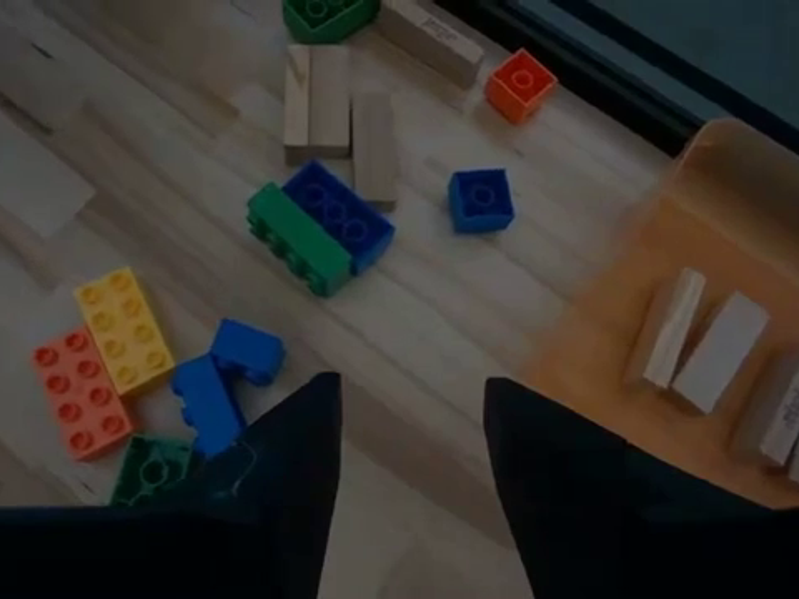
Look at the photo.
A scan reads the image's pixels row by row starting from the bottom. Which does it reach first, the long wooden block at (x=704, y=376) or the green brick at (x=302, y=243)?
Answer: the long wooden block
Sliding the green brick at (x=302, y=243) toward the small blue block at (x=480, y=188)? Push it left or right, as the camera sees it?
Answer: right
Imagine arms parked at each side of the frame. Which arm, left or right, would need to stretch less to reach the long wooden block at (x=704, y=376)?
Answer: right
If one arm comes in from the left edge of the photo and another from the right, which arm is nearer to the long wooden block at (x=704, y=376), right or left?
Answer: right
